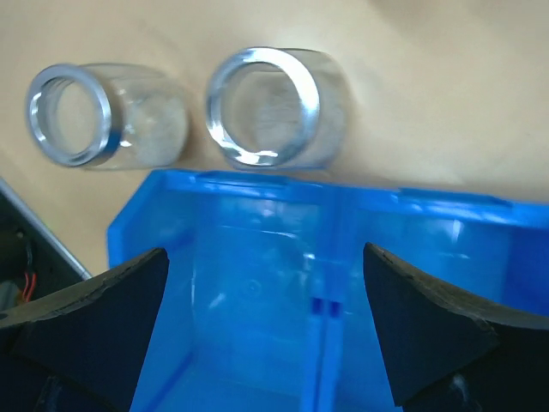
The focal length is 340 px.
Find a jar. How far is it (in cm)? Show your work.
Position in the image: (105, 116)
Opposite edges: (107, 63), (107, 169)
Apparent size = 169 − 63 = 106 px
True size ≈ 7.5 cm
Distance from the camera = focal length × true size / apparent size = 340 × 7.5 / 106 = 24.1 cm
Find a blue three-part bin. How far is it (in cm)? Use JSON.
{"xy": [263, 328], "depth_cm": 33.8}
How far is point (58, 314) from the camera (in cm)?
8.0
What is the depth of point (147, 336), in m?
0.129
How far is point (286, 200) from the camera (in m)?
0.255
